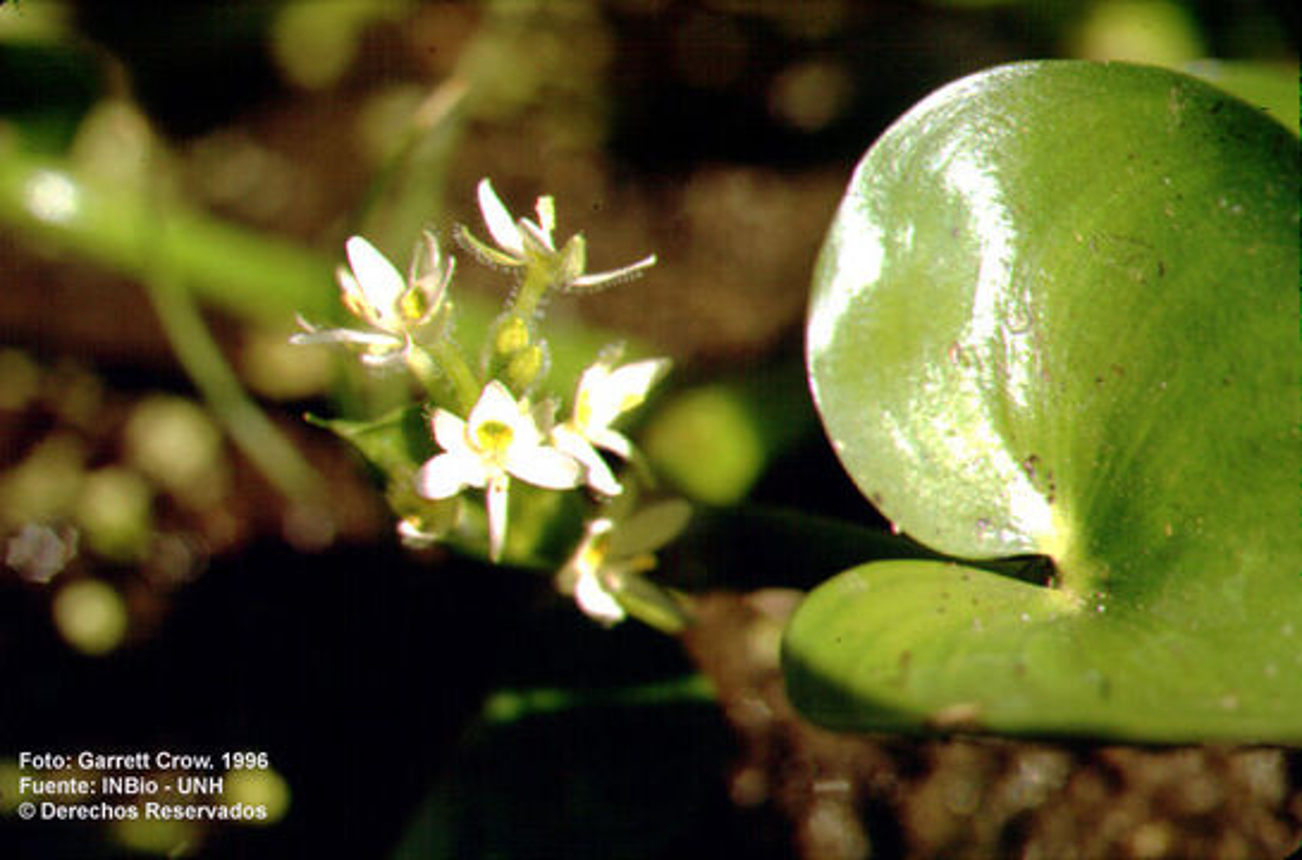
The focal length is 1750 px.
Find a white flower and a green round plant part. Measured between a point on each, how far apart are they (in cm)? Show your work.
White flower: at (538, 244), depth ≈ 9.5 cm
Green round plant part: at (1069, 412), depth ≈ 9.8 cm
Gap in the image plane ≈ 3.1 cm
Depth gap = 9.8 - 9.5 = 0.3 cm
Total distance = √(gap in the image plane² + depth gap²) = √(3.1² + 0.3²) = 3.1 cm
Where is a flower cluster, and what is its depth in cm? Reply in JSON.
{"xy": [507, 404], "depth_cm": 9.2}
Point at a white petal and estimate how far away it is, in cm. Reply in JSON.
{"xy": [498, 517], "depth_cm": 9.4}
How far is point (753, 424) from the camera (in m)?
0.130
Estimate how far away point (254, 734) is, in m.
0.133
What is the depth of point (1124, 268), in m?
0.099
